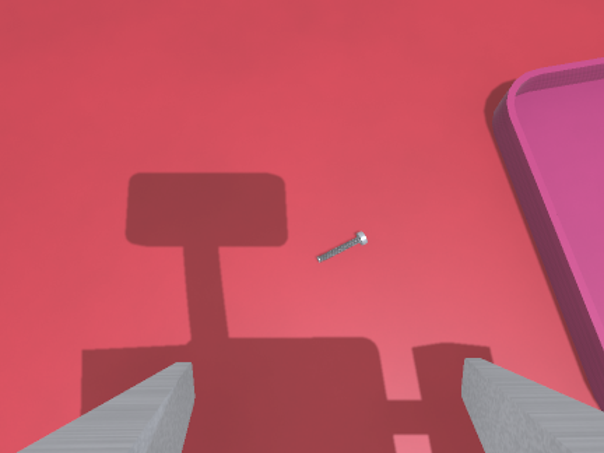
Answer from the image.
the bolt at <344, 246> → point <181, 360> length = 8.1 centimeters.
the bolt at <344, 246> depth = 18.0 centimeters.
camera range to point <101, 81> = 21.5 centimeters.
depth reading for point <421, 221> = 18.7 centimeters.
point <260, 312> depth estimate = 17.5 centimeters.
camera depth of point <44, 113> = 20.9 centimeters.
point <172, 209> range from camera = 19.1 centimeters.
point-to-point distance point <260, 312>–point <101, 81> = 14.3 centimeters.
